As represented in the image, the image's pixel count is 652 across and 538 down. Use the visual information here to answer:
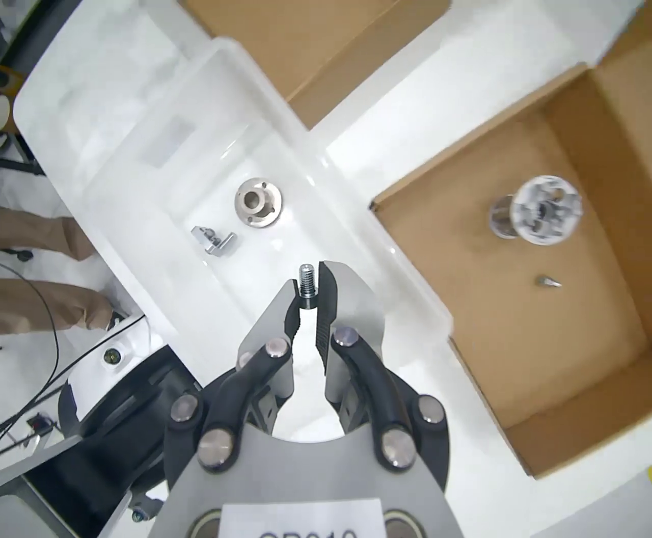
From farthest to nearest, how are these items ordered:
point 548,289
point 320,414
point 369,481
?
point 320,414 > point 548,289 > point 369,481

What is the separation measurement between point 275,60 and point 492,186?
0.285m

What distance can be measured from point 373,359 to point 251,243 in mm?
253

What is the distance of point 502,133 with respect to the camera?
243 millimetres

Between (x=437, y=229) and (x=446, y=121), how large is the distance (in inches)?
4.69

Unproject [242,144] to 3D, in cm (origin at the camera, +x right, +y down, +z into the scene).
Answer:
(-9.1, -14.6, 28.6)

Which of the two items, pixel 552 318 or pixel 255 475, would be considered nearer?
pixel 255 475

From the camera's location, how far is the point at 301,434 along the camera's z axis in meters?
0.328

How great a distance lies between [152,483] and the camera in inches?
24.93

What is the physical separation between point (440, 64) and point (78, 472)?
97.2cm

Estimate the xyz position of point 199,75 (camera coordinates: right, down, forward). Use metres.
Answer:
(-0.101, -0.163, 0.196)

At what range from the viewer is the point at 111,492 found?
1.677ft

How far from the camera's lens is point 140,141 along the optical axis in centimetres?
21.4

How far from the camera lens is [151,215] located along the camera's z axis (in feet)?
0.999

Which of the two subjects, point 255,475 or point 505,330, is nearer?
point 255,475

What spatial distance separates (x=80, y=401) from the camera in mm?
623

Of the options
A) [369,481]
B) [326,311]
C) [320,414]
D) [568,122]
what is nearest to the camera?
[369,481]

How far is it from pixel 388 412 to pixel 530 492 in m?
0.433

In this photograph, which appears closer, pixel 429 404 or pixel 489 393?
pixel 429 404

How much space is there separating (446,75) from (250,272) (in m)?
0.321

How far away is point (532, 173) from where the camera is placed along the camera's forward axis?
246mm

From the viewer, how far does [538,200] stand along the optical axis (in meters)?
0.202

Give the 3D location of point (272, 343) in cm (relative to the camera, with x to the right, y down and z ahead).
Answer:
(-1.6, 2.7, 8.6)
